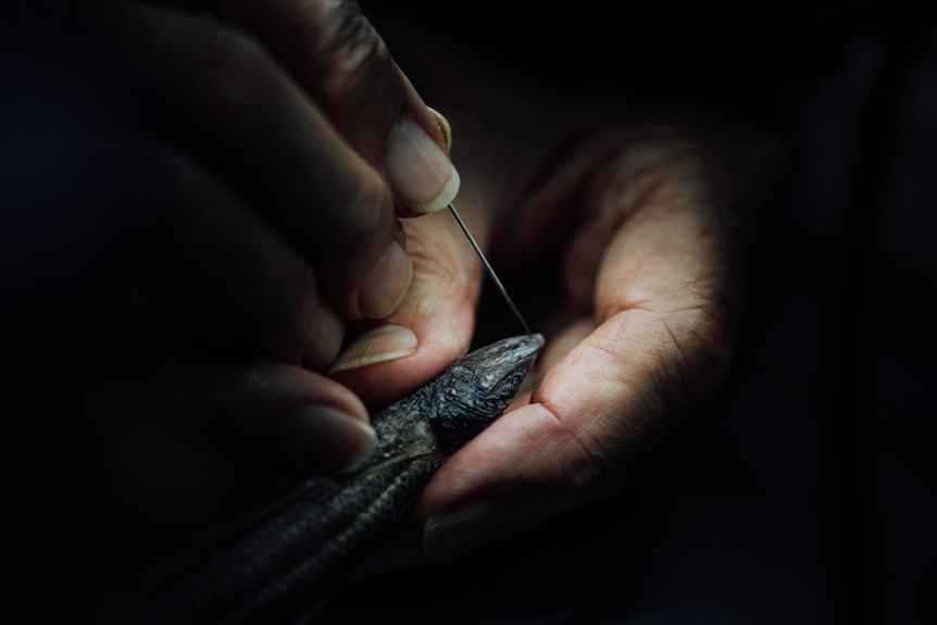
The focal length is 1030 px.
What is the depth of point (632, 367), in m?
0.15
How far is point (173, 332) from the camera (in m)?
0.11
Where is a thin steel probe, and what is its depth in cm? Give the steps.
Position in the image: (490, 270)
Edge pixels: (449, 202), (531, 335)
Apparent size = √((531 − 449)² + (335 − 202)²) = 156 px
Actual size ≈ 2.3 cm
Distance = focal length × actual size / apparent size = 1030 × 2.3 / 156 = 15.2 cm
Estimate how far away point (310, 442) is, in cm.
12.7
